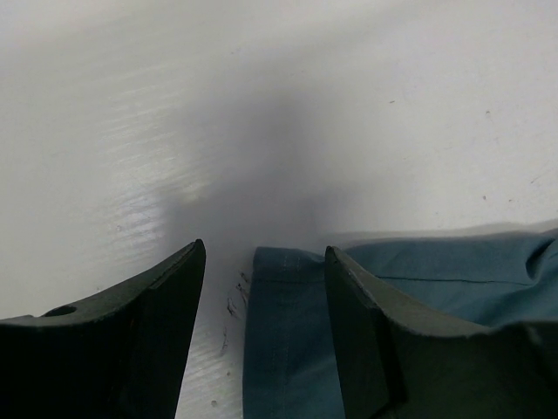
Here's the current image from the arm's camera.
> How far away does point (x=187, y=70) sit from the point where this was shot?
0.153m
> Between point (x=149, y=278) and point (x=358, y=68), which is nearer the lens?
Point (x=149, y=278)
> Give an estimate of the distance between point (x=187, y=70) and point (x=300, y=281).
0.111m
> So how far away from us is point (x=300, y=281) in this picture?
0.166m
> What's the distance from my viewpoint to point (x=134, y=157)?
0.153m
